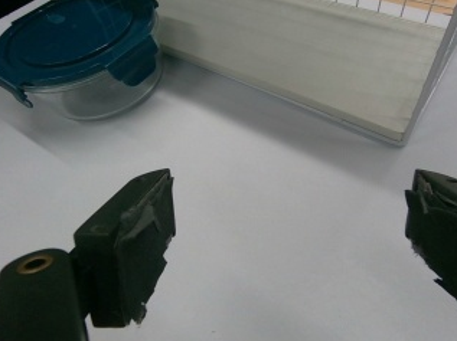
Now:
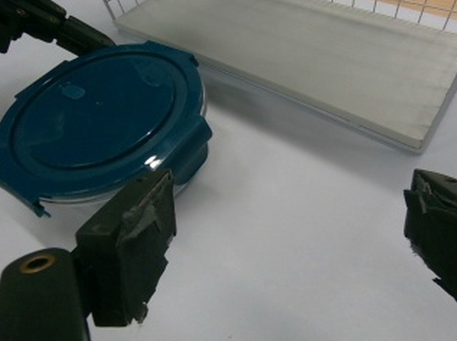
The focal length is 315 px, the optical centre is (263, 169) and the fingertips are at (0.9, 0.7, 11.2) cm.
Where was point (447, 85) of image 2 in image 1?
[426, 77]
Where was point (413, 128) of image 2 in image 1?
[394, 121]
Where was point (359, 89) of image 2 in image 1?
[342, 84]
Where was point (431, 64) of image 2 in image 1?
[413, 57]
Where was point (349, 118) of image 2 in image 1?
[331, 112]
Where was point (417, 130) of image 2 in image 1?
[398, 122]
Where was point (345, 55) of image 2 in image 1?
[328, 50]
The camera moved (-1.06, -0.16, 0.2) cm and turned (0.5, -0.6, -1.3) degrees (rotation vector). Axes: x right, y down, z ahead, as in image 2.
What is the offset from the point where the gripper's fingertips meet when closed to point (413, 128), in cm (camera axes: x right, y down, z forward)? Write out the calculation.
Same point in image 1: (394, 121)
Lens distortion: small
Corrected for the turn = (394, 121) rotated by (-0.5, 0.6, 1.3) degrees = (399, 127)
Parallax in x = 399 - 413 = -14 px
Pixels from centre = 399 - 263 = 136 px
Depth = (focal length · move right - pixels from centre · move ahead) / parallax = (315 · (-1.06) - 136 · 0.2) / (-14) = (-333.9 - 27.2) / (-14) = -361.1 / (-14) = 25.8 cm
Right of the camera = (x - centre x) · depth / focal length = (413 - 263) · 25.8 / 315 = 12.3 cm
Down from the camera = (y - centre y) · depth / focal length = (128 - 169) · 25.8 / 315 = -3.4 cm
Offset = (right, down, depth) - fingertips = (12.3, -3.4, 25.8) - (0.9, 0.7, 11.2) = (11.4, -4.1, 14.6) cm
Between the fingers? no
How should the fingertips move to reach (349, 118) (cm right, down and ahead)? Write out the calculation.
Same point in image 1: (331, 112)
Lens distortion: small
Corrected for the turn = (331, 112) rotated by (-0.5, 0.6, 1.3) degrees = (336, 116)
Parallax in x = 336 - 349 = -13 px
Pixels from centre = 336 - 263 = 73 px
Depth = (focal length · move right - pixels from centre · move ahead) / parallax = (315 · (-1.06) - 73 · 0.2) / (-13) = (-333.9 - 14.6) / (-13) = -348.5 / (-13) = 26.8 cm
Right of the camera = (x - centre x) · depth / focal length = (349 - 263) · 26.8 / 315 = 7.3 cm
Down from the camera = (y - centre y) · depth / focal length = (118 - 169) · 26.8 / 315 = -4.3 cm
Offset = (right, down, depth) - fingertips = (7.3, -4.3, 26.8) - (0.9, 0.7, 11.2) = (6.4, -5.0, 15.6) cm
Between the fingers? no
